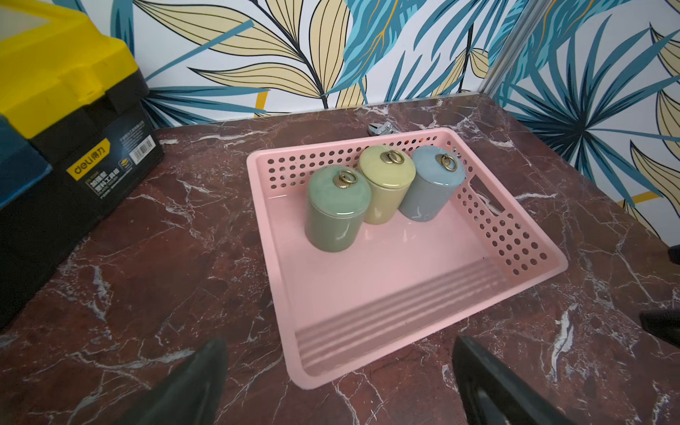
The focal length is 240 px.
- Tell me: right or left, which direction moves the gripper away from the yellow-green canister at (386,165)?
A) right B) left
- B
- From the camera's view, does the pink basket at (362,300) sit left or right of the gripper?
A) left B) right
- B
- To reach the pink basket at (362,300) in this image, which way should the yellow-green canister at (386,165) go vertically?
A) up B) down
- B
